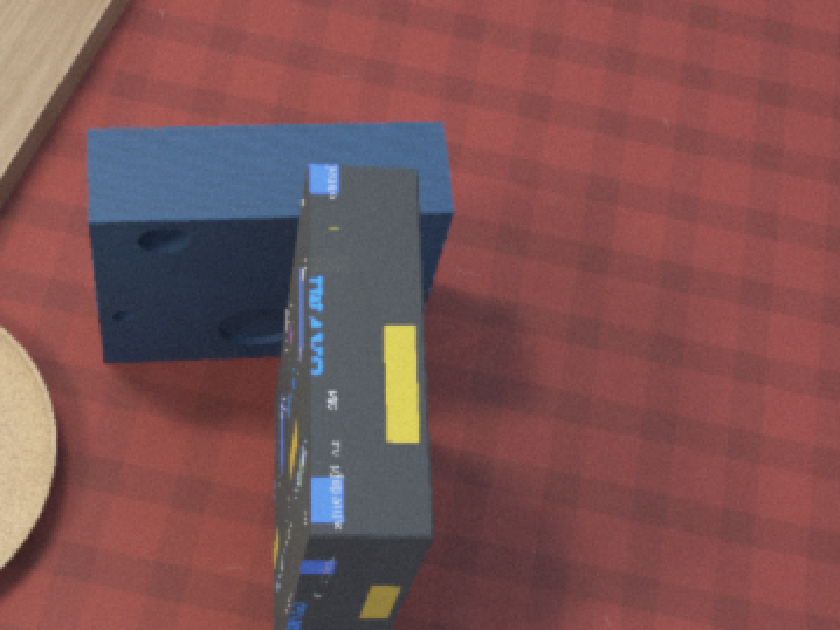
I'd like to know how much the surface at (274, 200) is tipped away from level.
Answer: 0°
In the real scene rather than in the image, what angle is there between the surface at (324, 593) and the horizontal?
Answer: 90°
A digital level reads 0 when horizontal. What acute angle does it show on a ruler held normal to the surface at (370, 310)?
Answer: 90°
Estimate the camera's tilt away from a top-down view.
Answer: 28°
